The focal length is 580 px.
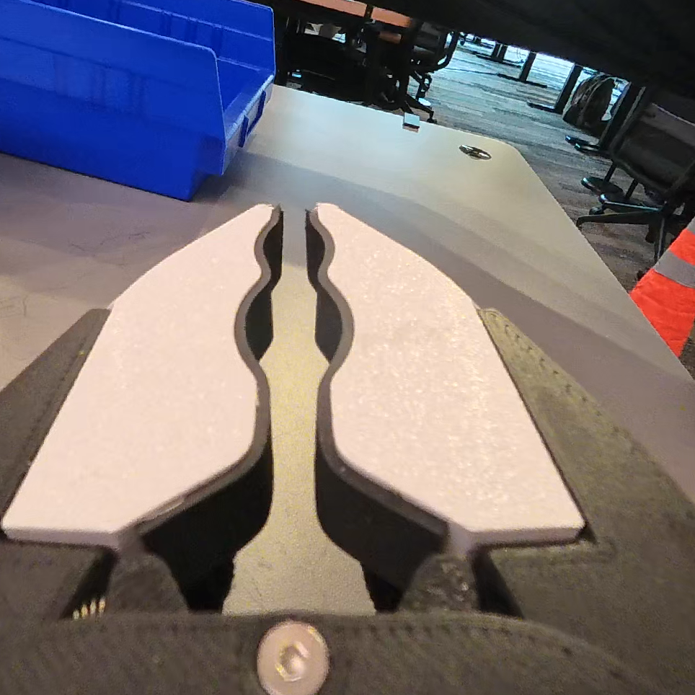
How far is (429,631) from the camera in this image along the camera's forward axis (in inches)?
2.22

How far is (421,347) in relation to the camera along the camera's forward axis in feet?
0.29

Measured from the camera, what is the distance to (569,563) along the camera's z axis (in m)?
0.07

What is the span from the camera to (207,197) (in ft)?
1.24

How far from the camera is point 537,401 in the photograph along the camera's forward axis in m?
0.08

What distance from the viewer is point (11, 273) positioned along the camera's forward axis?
263 mm

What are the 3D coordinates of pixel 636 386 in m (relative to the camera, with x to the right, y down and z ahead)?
(0.157, 0.017, 0.342)

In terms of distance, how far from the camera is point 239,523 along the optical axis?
7.5 centimetres

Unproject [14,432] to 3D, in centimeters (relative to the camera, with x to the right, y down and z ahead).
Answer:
(-4.2, 1.0, 7.3)

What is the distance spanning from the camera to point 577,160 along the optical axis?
3.89m

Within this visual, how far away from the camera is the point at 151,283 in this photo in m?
0.10
